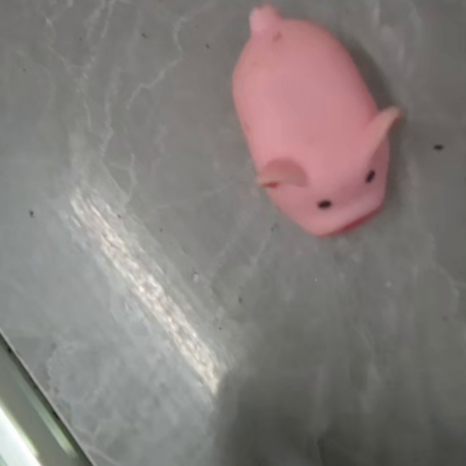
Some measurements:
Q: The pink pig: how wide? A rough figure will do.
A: About 1 in.
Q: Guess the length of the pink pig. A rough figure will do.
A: About 2 in.
